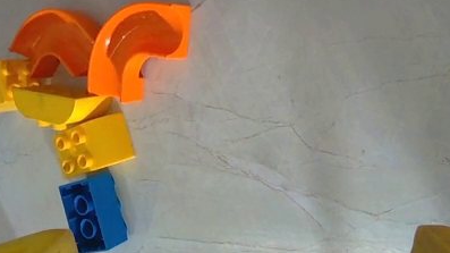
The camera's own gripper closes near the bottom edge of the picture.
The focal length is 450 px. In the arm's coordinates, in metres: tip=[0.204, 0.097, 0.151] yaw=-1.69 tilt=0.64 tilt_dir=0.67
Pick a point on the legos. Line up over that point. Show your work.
Legos: at (94, 140)
Where the gripper would land: (378, 146)
Error right in the picture: about -0.176 m
Error up in the picture: about -0.005 m
Picture right, in the arm's axes = (cos(yaw), sin(yaw)) = (cos(-1.69), sin(-1.69)) = (-0.119, -0.993)
Picture up, in the arm's axes = (-sin(yaw), cos(yaw)) = (0.993, -0.119)
Move = error right * picture right + error up * picture up = -0.176 * (-0.119, -0.993) + (-0.005) * (0.993, -0.119) = (0.016, 0.175) m
Target = tip + move = (0.204, 0.097) + (0.016, 0.175) = (0.220, 0.272) m
Length of the move = sqrt(0.016^2 + 0.175^2) = 0.176 m
Lined up to begin with (within 0.02 m)? 0.176 >= 0.02, so no
